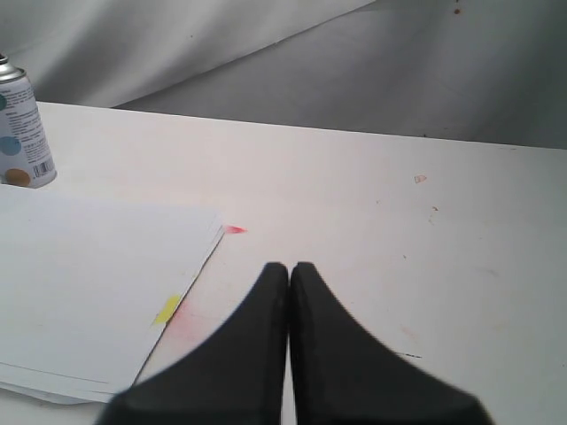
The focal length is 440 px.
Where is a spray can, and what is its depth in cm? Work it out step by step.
Position in the image: (27, 161)
Edge pixels: (28, 79), (28, 187)
Size in pixels = 187 - 79 = 108 px
Actual size ≈ 12.4 cm
Distance from the camera = focal length * actual size / size in pixels = 440 * 12.4 / 108 = 50.5 cm
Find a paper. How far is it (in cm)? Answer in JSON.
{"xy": [93, 270], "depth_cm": 39.9}
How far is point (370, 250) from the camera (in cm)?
43.0
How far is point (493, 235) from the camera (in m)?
0.454
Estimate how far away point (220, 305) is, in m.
0.365
